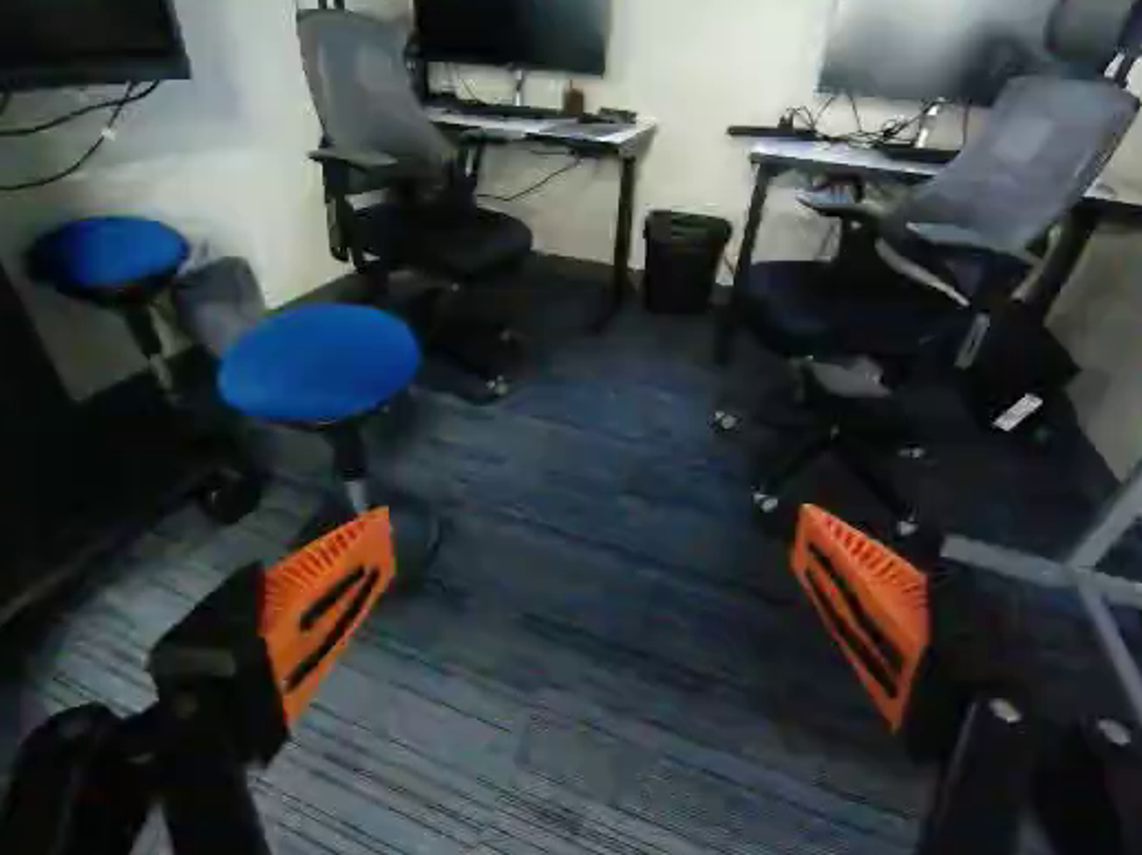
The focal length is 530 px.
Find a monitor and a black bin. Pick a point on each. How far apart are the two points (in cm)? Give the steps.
Monitor: pixel (511, 12), depth ≈ 208.0 cm
Black bin: pixel (685, 259), depth ≈ 233.4 cm
Gap in the image plane ≈ 117.9 cm
Depth gap = 233.4 - 208.0 = 25.4 cm
Straight-line distance = sqrt(gap in the image plane^2 + depth gap^2) = sqrt(117.9^2 + 25.4^2) = 120.6 cm
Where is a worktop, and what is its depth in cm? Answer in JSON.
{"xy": [555, 131], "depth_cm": 197.9}
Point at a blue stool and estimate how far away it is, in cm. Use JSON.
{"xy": [316, 365], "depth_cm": 89.5}
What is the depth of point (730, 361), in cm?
211.6
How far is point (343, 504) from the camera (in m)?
1.35
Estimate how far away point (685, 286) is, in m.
2.40
